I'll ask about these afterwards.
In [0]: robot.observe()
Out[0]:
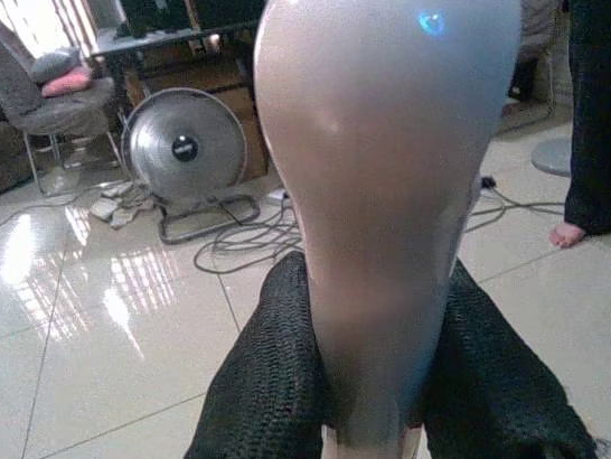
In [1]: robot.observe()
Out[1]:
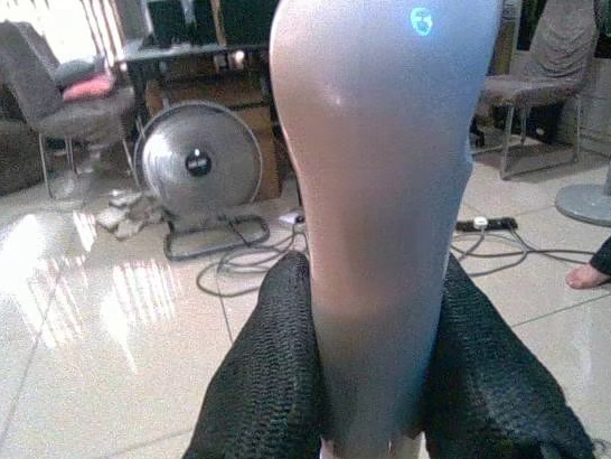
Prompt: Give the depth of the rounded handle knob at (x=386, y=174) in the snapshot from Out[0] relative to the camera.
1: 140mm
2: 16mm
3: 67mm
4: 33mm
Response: 3

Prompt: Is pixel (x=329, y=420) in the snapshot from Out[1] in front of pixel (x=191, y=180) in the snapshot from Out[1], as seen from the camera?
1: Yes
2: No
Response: 1

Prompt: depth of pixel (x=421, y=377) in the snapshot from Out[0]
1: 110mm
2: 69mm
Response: 2

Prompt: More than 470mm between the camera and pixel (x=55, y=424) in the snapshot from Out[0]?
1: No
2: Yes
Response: 2

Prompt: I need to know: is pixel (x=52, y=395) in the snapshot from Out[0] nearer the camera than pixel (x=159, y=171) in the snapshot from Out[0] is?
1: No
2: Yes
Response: 2

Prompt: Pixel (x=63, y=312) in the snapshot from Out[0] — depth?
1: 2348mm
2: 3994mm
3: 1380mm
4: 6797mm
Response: 3

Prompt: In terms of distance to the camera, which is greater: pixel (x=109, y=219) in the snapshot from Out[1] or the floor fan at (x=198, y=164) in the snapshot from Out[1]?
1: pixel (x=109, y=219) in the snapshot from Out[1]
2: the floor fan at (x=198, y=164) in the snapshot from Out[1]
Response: 1

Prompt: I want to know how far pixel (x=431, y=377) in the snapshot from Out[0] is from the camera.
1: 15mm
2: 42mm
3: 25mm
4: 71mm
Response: 4

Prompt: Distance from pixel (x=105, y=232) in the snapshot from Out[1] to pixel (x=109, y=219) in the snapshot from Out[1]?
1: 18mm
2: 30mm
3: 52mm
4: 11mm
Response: 3

